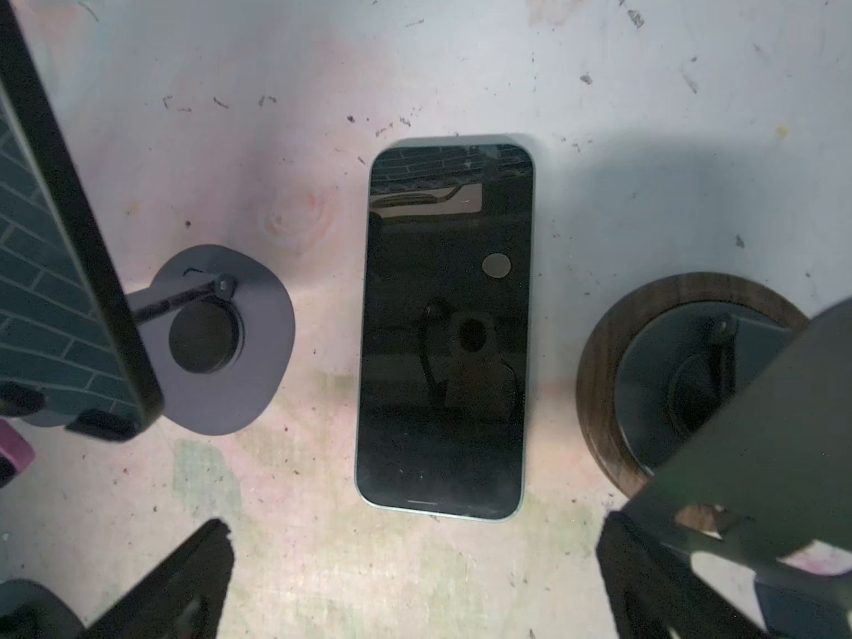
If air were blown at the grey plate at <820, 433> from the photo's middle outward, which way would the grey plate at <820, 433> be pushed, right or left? right
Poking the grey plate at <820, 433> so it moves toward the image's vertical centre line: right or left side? right
